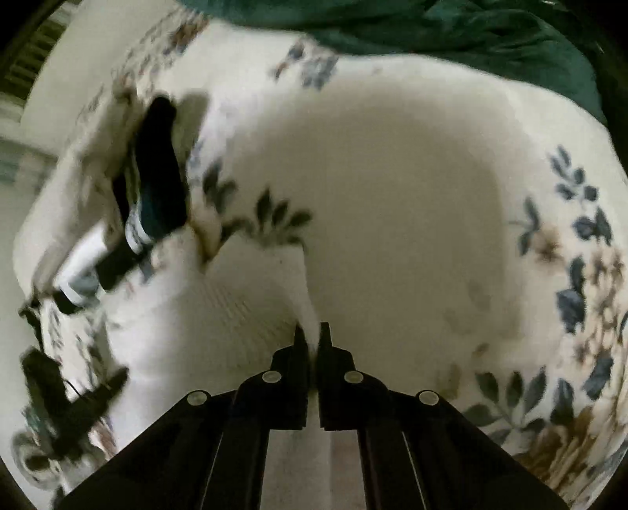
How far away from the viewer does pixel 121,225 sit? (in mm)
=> The depth is 185 millimeters.
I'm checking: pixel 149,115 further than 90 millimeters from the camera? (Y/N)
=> Y
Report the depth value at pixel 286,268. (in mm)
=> Around 134 millimeters.
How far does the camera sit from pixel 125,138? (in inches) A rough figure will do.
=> Close to 7 inches.
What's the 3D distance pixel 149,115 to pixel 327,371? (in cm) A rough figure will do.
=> The distance is about 32 centimeters.
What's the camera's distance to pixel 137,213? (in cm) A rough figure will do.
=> It's 18 centimeters away.
